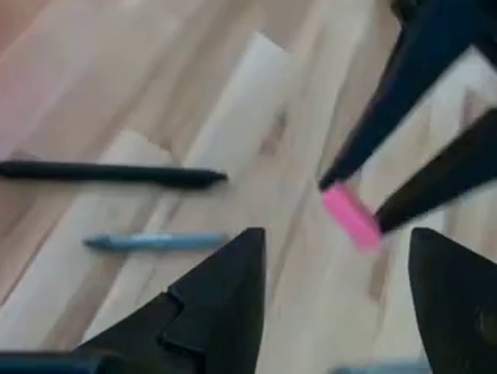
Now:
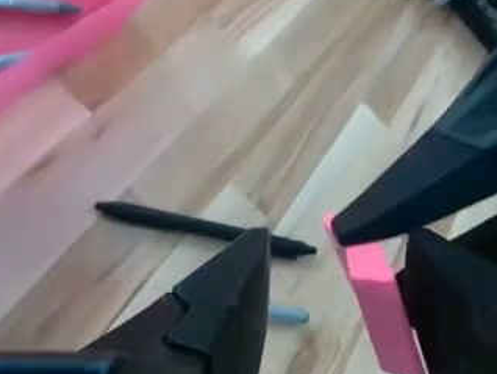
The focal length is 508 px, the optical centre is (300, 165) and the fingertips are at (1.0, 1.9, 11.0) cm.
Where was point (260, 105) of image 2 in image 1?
[147, 51]
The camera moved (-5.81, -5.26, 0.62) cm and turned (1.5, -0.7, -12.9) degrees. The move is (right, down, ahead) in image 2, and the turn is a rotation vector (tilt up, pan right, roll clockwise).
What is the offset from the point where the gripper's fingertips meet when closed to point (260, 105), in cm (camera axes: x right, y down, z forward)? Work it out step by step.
Match in image 1: (147, 51)
Lens distortion: small
Corrected for the turn = (147, 51) rotated by (-1.5, 0.7, 12.9) degrees = (182, 35)
Disparity in x = 182 - 260 = -78 px
Pixels from centre = 182 - 300 = -118 px
Depth = (focal length * move right - pixels from centre * move ahead) / disparity = (508 * (-5.81) - (-118) * 0.62) / (-78) = (-2951.48 - (-73.16)) / (-78) = -2878.32 / (-78) = 36.9 cm
Right of the camera = (x - centre x) * depth / focal length = (260 - 300) * 36.9 / 508 = -2.9 cm
Down from the camera = (y - centre y) * depth / focal length = (105 - 165) * 36.9 / 508 = -4.4 cm
Offset = (right, down, depth) - fingertips = (-2.9, -4.4, 36.9) - (1.0, 1.9, 11.0) = (-3.9, -6.3, 25.9) cm
Between the fingers? no
